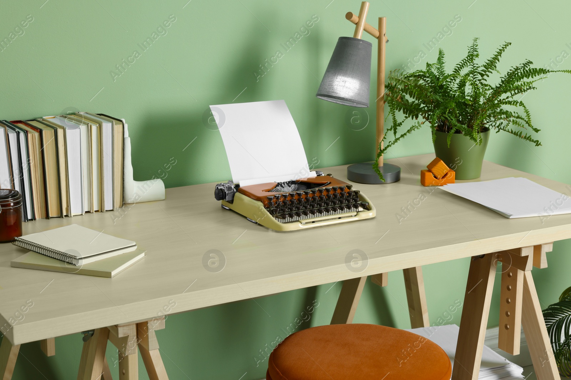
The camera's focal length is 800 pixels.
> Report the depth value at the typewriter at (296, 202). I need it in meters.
Somewhere near 1.563 m.
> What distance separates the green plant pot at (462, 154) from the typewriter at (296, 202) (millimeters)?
Roughly 465 mm in a straight line.
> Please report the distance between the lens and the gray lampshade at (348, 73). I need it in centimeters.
It's roughly 170.7 cm from the lens.
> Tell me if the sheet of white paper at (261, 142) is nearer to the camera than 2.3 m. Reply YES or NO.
YES.
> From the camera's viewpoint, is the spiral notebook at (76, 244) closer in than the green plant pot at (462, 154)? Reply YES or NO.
YES.
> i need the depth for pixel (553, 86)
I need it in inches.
Maybe 88.1 in.
